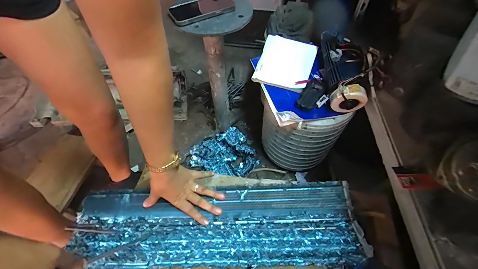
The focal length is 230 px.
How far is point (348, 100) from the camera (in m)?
0.58
